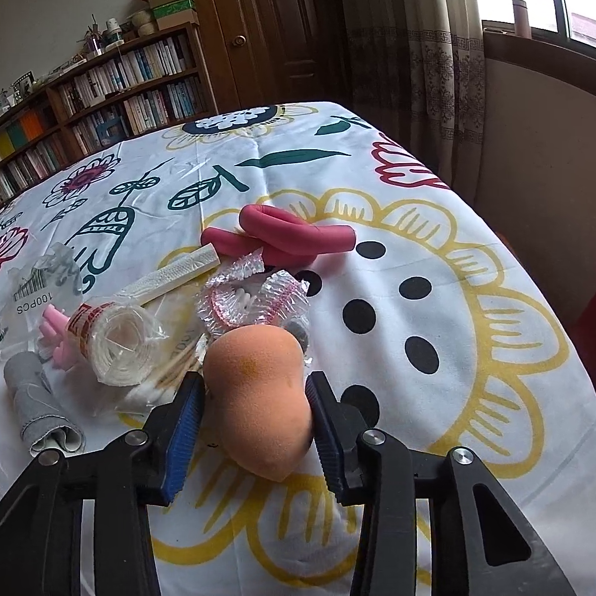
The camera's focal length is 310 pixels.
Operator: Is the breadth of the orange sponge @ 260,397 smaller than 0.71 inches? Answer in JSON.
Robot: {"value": false}
